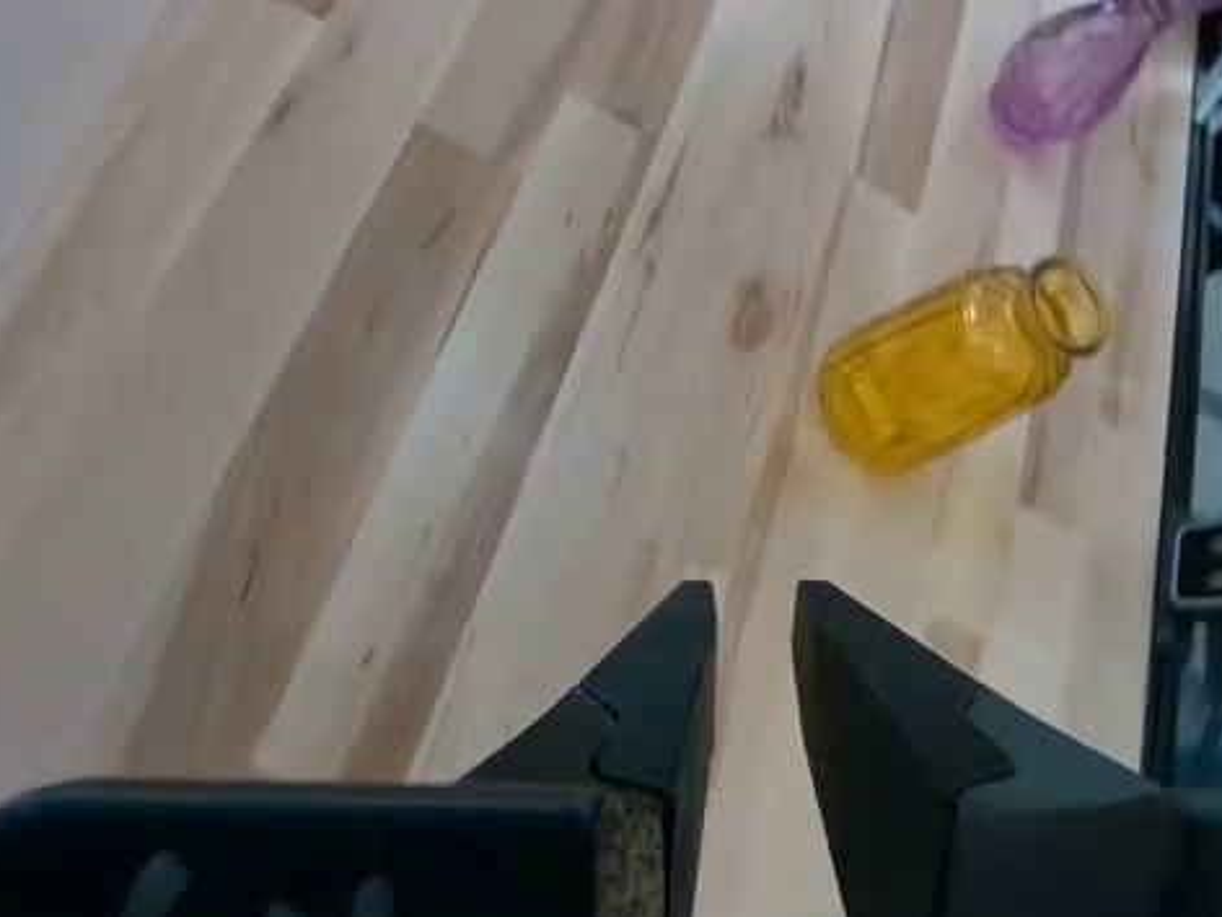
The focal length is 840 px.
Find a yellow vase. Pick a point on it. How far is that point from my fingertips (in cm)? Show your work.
Where the fingertips would meet: pixel (766, 620), depth ≈ 11.0 cm
Yellow vase: pixel (951, 363), depth ≈ 30.3 cm
Ahead = object depth − fingertip depth = 30.3 − 11.0 = 19.3 cm
Right of the fingertips ≈ 8.5 cm
Down from the fingertips ≈ -5.9 cm
Distance = √(ahead² + right² + down²) = √(19.3² + 8.5² + (-5.9)²) = 21.9 cm
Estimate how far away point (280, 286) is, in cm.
28.2
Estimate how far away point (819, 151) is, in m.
0.400
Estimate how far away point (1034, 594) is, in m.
0.389
